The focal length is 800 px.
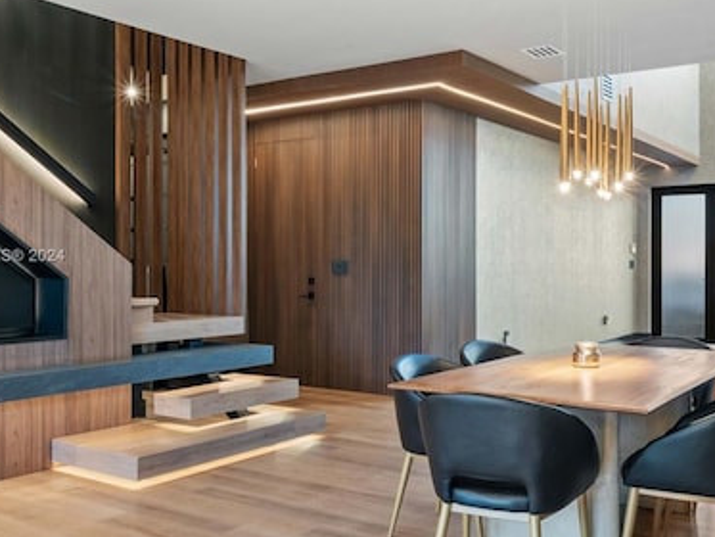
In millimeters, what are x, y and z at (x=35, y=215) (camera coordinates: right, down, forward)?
(-1844, -306, 4804)

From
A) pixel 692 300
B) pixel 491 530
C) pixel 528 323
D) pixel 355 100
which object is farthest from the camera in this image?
pixel 692 300

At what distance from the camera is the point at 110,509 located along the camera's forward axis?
4.11 metres

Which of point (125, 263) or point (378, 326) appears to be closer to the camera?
point (125, 263)

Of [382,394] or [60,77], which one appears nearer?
[60,77]

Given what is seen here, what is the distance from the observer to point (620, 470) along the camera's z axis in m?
3.08

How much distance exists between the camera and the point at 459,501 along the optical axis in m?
2.73

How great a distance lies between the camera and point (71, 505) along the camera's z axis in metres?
4.19

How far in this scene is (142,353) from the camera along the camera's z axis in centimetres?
560

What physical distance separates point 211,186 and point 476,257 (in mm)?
2850

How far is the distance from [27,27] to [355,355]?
12.3ft

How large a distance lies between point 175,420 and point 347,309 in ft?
7.76

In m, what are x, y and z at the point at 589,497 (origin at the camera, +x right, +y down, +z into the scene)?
(0.90, 0.89, 3.04)

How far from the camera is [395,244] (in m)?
7.16

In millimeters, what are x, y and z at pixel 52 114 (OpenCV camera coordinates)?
(-2071, -1059, 5678)

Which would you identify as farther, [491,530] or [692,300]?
[692,300]

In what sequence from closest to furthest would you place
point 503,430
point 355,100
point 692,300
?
point 503,430
point 355,100
point 692,300

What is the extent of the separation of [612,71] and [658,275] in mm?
6480

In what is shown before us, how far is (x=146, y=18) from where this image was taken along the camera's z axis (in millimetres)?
5263

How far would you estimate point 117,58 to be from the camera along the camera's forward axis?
5.65 metres

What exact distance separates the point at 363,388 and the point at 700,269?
670 cm

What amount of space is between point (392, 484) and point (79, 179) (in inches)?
124

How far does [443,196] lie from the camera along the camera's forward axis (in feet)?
23.9
